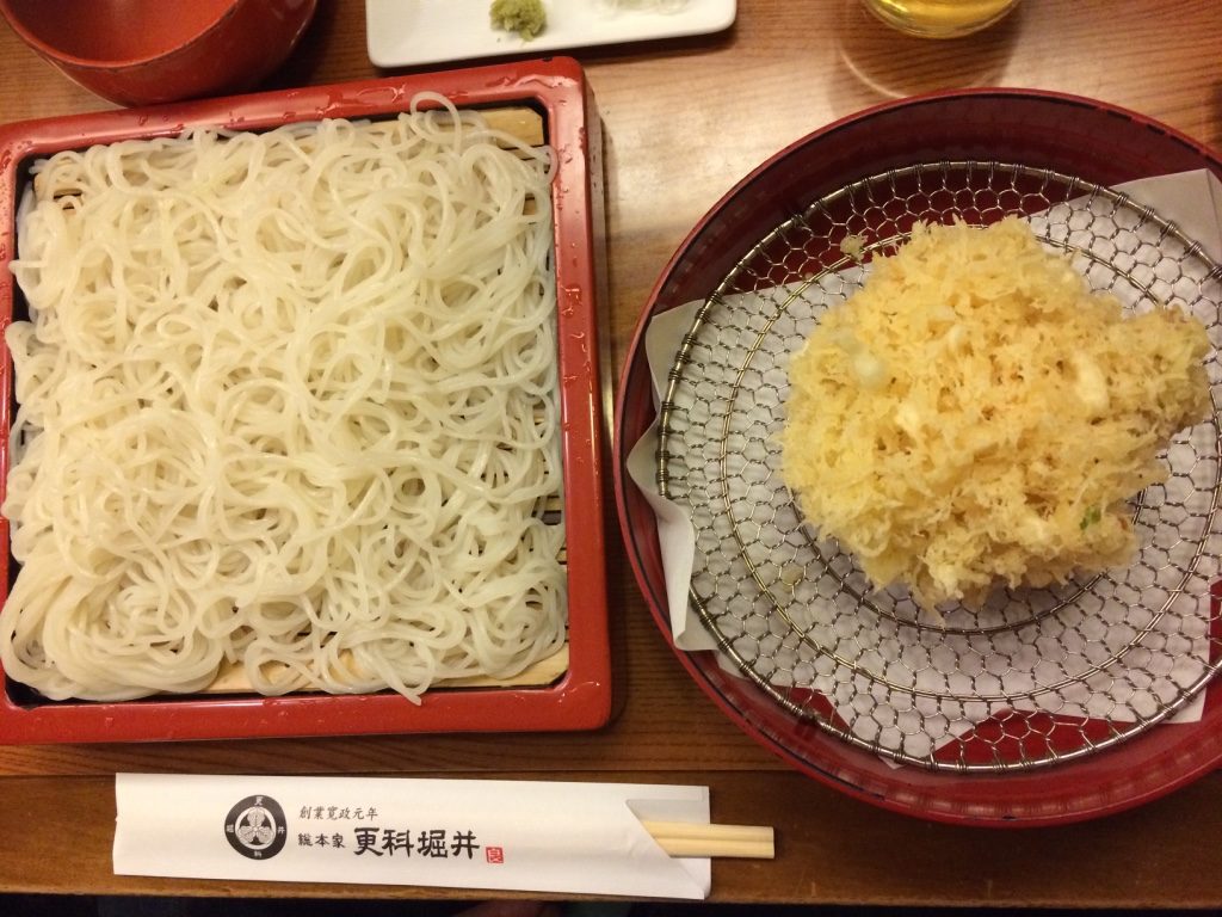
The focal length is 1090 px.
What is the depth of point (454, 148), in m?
0.37
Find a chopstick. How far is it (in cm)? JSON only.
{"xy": [713, 838], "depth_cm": 34.8}
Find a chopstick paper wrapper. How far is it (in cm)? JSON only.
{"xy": [426, 832], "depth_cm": 35.8}
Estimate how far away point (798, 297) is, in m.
0.37
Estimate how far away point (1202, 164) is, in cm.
32.9
